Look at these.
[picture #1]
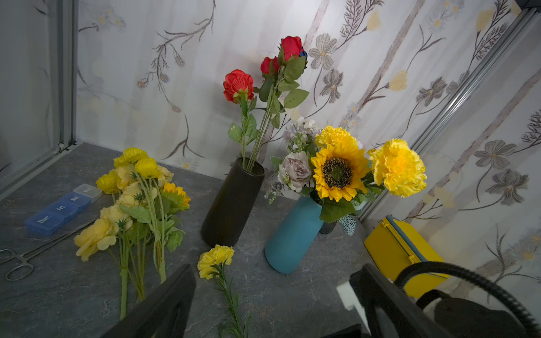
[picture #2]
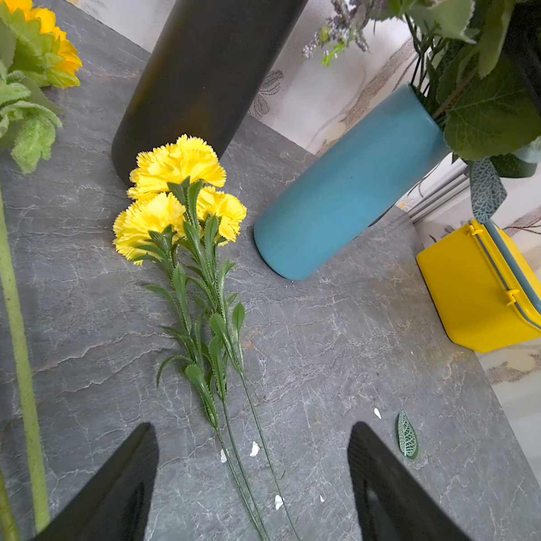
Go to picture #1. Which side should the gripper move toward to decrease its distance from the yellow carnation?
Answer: right
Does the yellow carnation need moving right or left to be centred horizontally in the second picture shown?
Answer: right
